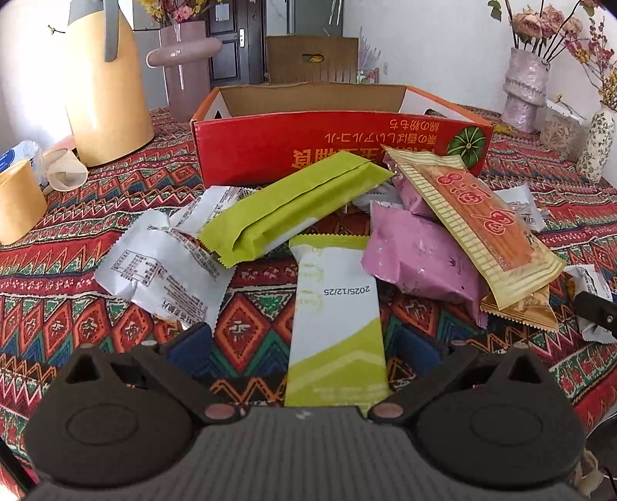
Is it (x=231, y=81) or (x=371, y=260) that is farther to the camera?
(x=231, y=81)

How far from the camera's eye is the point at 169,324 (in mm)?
153

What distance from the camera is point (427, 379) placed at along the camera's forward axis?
0.071m

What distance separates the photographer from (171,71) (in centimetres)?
40.7

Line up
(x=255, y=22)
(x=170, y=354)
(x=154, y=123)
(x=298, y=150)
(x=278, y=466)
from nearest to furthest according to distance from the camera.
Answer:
(x=278, y=466)
(x=170, y=354)
(x=298, y=150)
(x=154, y=123)
(x=255, y=22)

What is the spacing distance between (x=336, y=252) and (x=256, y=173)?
135mm

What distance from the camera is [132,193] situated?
268 mm

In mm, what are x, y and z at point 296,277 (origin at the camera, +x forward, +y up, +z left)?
(185, -13, 6)

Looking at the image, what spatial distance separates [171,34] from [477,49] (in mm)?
1109

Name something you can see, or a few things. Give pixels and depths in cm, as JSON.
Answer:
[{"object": "white-and-green packet", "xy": [336, 324], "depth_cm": 13.2}, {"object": "white wrapper", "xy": [162, 266], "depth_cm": 14.0}, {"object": "lime green bar", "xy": [293, 200], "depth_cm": 18.4}, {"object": "red box", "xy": [328, 143], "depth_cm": 24.6}, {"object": "bench", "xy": [77, 293], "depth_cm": 16.8}, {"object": "pink pouch", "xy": [420, 258], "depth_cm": 16.0}]

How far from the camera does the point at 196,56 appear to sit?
397mm

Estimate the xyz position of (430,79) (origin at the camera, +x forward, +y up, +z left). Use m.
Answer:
(1.173, 0.911, -0.644)

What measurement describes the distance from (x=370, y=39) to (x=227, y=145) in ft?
7.441

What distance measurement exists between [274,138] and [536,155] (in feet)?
1.809

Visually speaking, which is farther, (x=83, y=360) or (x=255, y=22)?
(x=255, y=22)

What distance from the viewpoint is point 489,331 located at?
0.149 m

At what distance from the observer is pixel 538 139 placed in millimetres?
531

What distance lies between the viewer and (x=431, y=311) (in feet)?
0.534
